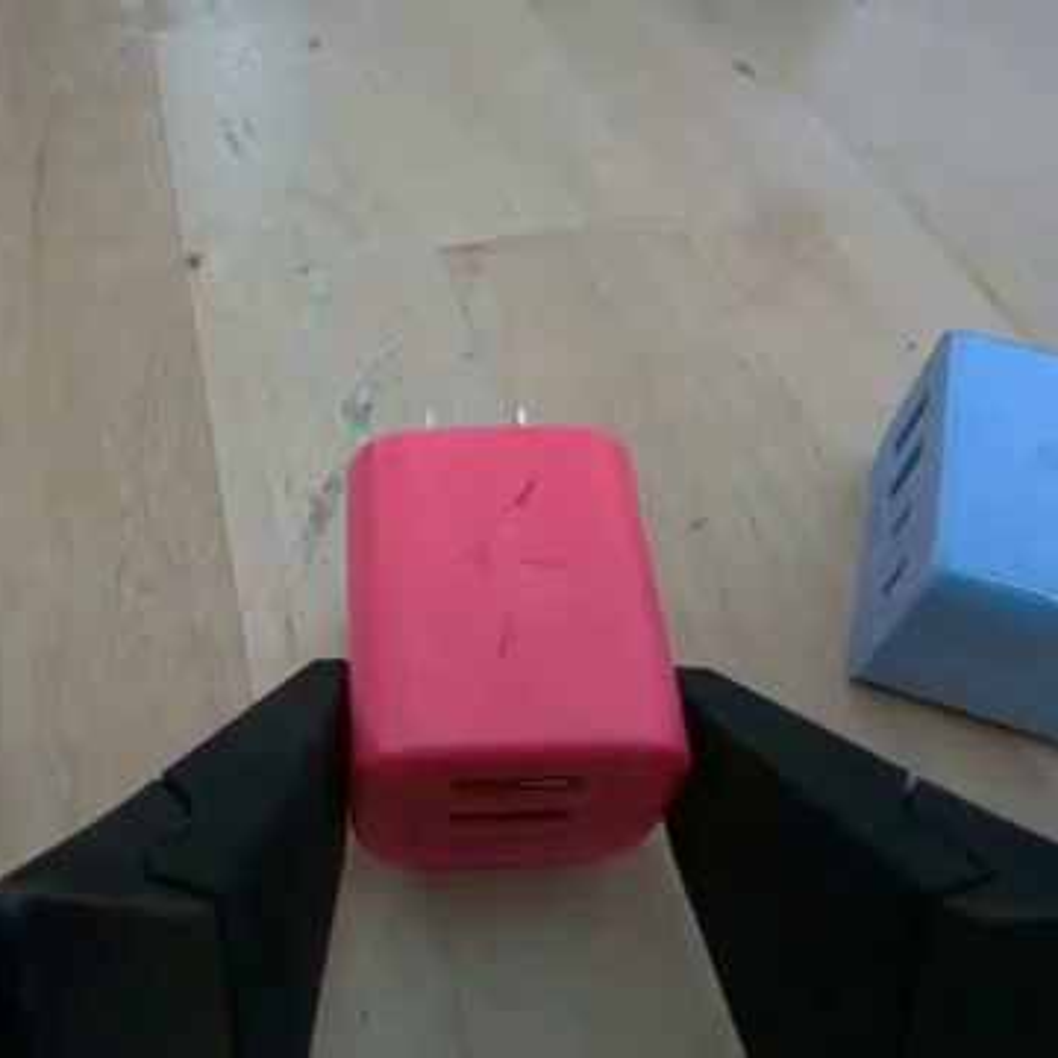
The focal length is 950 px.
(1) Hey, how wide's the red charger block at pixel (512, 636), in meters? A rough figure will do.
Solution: Around 0.03 meters.
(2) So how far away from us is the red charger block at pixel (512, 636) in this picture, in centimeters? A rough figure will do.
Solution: Around 9 centimeters.
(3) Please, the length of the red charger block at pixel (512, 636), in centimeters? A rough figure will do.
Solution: Around 5 centimeters.
